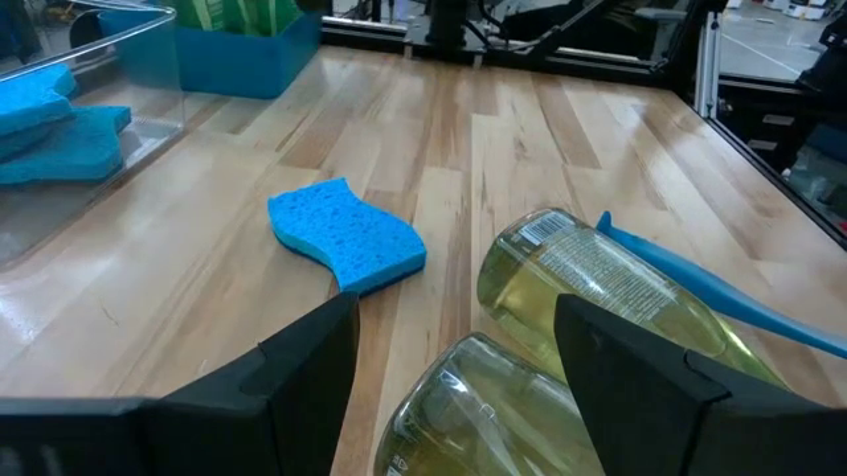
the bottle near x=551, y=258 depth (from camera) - 21.3 cm
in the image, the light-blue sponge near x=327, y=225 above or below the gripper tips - above
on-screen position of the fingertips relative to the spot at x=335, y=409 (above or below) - above
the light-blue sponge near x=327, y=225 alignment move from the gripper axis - 7.8 cm to the left and 3.4 cm down
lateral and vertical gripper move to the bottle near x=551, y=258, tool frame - 5.1 cm to the right and 2.5 cm down
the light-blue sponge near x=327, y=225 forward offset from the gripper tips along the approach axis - 18.2 cm
